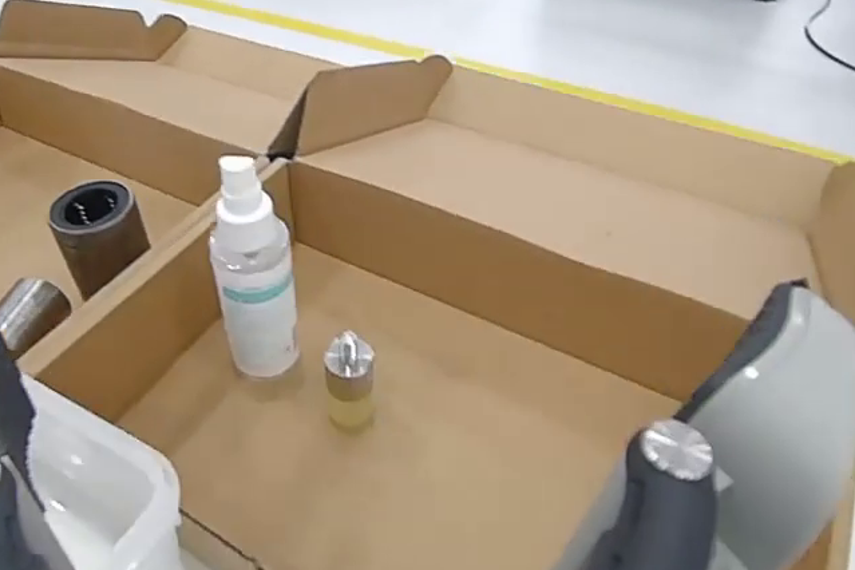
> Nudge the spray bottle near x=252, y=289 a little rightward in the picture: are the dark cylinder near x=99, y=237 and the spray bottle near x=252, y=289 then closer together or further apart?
further apart
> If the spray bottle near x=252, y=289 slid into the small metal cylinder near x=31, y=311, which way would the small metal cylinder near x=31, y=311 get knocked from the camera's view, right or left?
left
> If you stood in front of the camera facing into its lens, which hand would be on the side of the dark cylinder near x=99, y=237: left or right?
right
